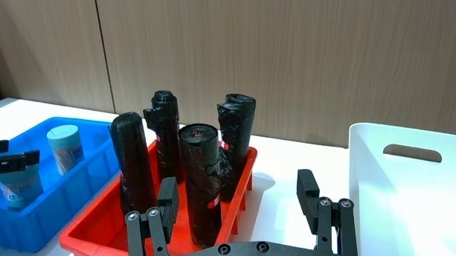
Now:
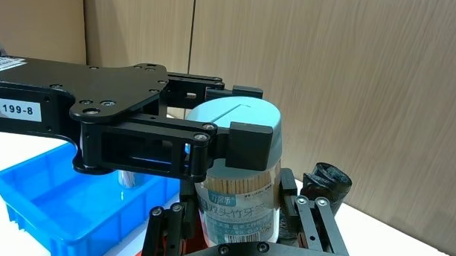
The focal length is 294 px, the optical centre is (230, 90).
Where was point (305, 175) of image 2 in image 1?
[218, 105]
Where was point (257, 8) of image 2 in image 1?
out of view
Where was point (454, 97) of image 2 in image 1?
[322, 23]
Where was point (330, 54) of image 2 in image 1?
[225, 13]
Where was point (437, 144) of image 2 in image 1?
[321, 64]
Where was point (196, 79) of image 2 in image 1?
moved
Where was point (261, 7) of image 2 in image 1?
out of view
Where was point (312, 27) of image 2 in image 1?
out of view
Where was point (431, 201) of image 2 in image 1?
[329, 111]
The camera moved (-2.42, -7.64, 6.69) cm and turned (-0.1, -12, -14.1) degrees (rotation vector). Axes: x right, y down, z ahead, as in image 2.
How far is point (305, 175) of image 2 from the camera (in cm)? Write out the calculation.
In image 1: (218, 105)
Lens distortion: small
Corrected for the turn = (218, 105) rotated by (0.1, 12, 14.1) degrees = (276, 109)
Parallax in y = 109 - 175 = -66 px
Pixels from centre = 109 - 90 = 19 px
Depth = (focal length * move down - pixels from centre * move ahead) / parallax = (294 * (-7.64) - 19 * 6.69) / (-66) = (-2246.16 - 127.11) / (-66) = -2373.27 / (-66) = 36.0 cm
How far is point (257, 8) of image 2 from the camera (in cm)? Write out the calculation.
In image 1: out of view, so can't triangulate
Estimated depth: about 55.8 cm
